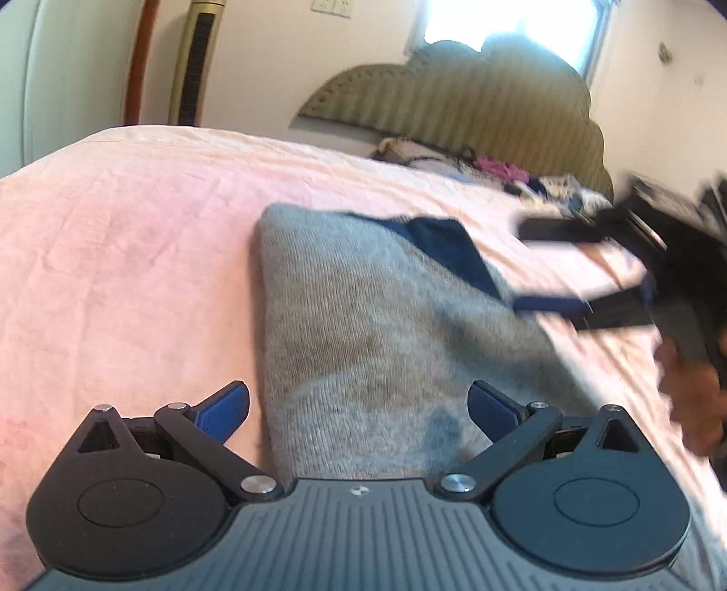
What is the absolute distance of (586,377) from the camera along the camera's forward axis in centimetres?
24.1

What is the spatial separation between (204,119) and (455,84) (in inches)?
43.73

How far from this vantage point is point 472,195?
2.190ft

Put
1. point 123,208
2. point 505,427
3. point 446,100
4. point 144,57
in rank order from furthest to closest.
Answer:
point 446,100
point 144,57
point 123,208
point 505,427

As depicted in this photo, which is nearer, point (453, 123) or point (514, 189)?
point (514, 189)

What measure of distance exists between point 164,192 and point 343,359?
291 mm

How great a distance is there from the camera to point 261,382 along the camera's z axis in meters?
0.162

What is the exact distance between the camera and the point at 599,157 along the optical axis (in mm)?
1607

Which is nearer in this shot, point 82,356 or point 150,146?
point 82,356

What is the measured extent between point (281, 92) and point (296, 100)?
0.073m

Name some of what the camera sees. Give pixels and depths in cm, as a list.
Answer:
- pink bedsheet [136, 250]: 21.7 cm
- olive padded headboard [455, 96]: 129.8 cm

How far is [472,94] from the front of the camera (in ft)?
4.273

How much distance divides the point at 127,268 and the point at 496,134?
172.1 cm

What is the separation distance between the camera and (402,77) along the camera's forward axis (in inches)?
48.02

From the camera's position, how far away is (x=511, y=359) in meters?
0.175

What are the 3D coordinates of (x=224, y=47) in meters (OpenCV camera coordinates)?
(-0.532, -1.025, 1.008)

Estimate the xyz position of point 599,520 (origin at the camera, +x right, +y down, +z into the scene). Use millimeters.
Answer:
(43, 39, 40)

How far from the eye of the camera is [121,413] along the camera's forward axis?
0.121 m
